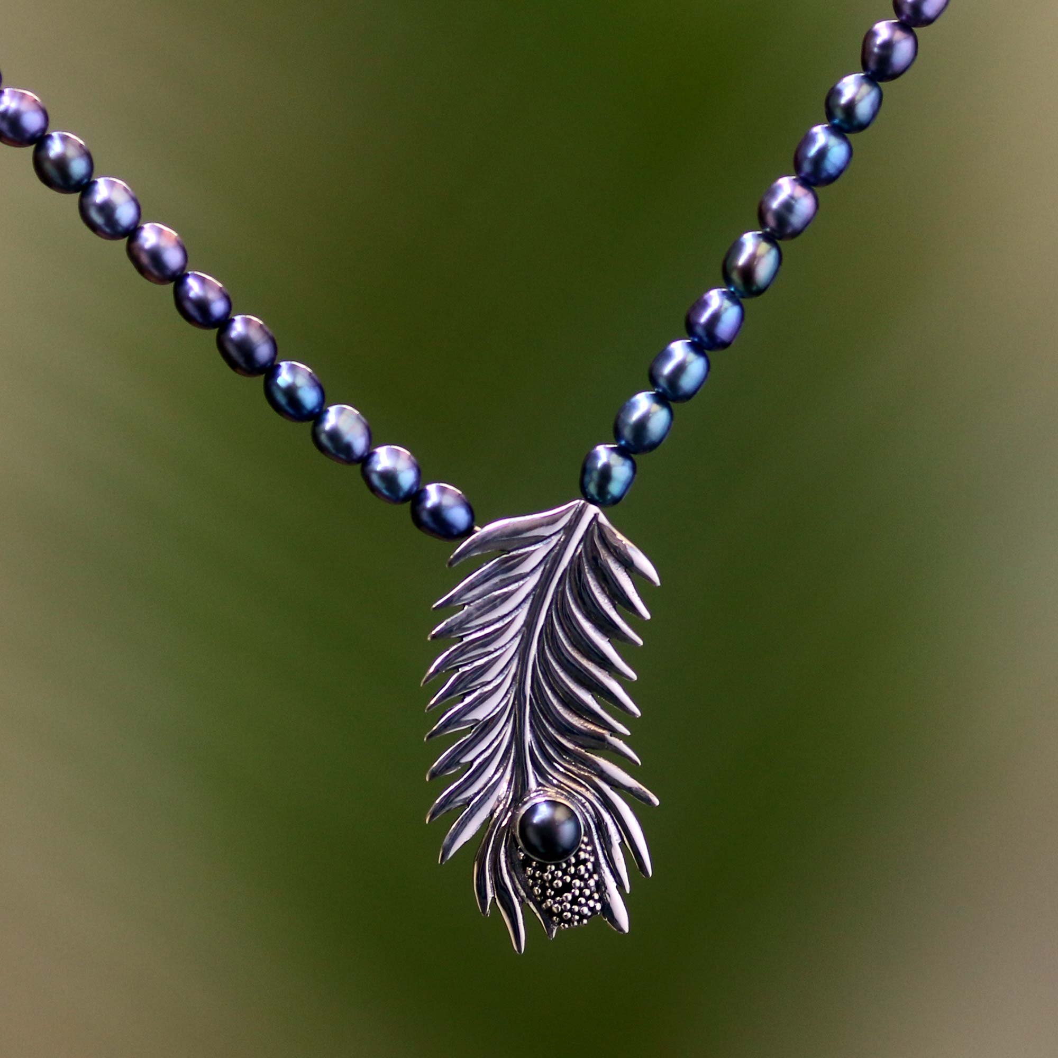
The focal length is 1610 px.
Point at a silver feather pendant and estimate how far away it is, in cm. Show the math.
Position in the image: (540, 716)
Edges: (540, 516), (550, 935)
Span in the image = sqrt((550 - 540)^2 + (935 - 516)^2) = 419 px
Real span ≈ 4.8 cm
Depth = focal length * real span / span in the image = 1610 * 4.8 / 419 = 18.4 cm
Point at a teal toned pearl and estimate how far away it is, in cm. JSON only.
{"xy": [752, 263], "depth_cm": 18.5}
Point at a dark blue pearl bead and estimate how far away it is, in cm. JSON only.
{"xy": [549, 830], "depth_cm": 18.1}
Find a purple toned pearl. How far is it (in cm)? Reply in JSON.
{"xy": [442, 512], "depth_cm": 18.3}
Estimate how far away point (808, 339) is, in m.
0.202
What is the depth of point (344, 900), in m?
0.197
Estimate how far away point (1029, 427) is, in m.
0.207
